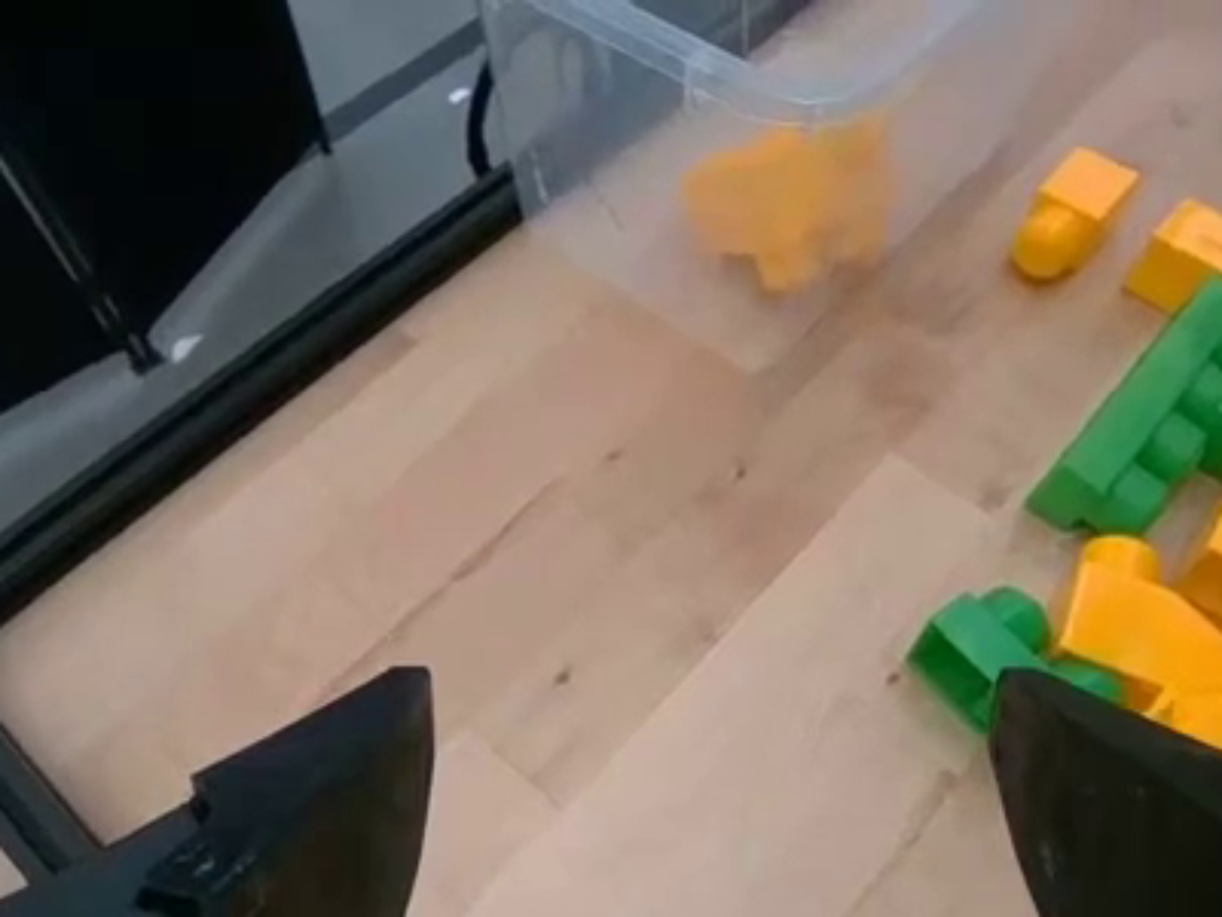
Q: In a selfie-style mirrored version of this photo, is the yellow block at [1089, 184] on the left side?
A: Yes
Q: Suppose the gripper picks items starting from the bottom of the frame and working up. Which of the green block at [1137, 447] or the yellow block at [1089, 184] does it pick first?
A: The green block
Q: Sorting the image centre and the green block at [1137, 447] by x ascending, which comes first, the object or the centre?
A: The centre
